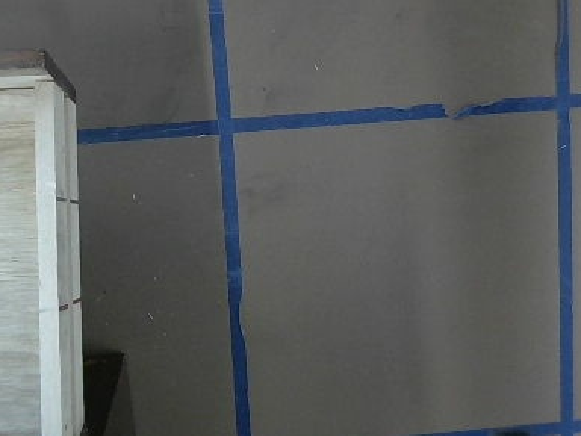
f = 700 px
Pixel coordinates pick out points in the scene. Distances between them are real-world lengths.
> How long would a straight line from point column 388, row 137 to point column 354, row 367 be?
Measured point to point, point column 388, row 137 and point column 354, row 367 are 16.5 cm apart.
> Could you estimate how far point column 248, row 223 is from the camera?
From the viewpoint of this photo, point column 248, row 223 is 48.7 cm away.
> If you stretched a string from point column 416, row 324 straight to point column 460, row 309, how long would it be?
In the real scene, point column 416, row 324 and point column 460, row 309 are separated by 3.3 cm, point to point.
> I want to know how far point column 106, row 5 is from point column 248, row 223.
The direct distance between point column 106, row 5 and point column 248, row 223 works out to 17.6 cm.
> How far off is point column 460, row 309 from whoever took this picture?
In this image, the depth of point column 460, row 309 is roughly 51.8 cm.
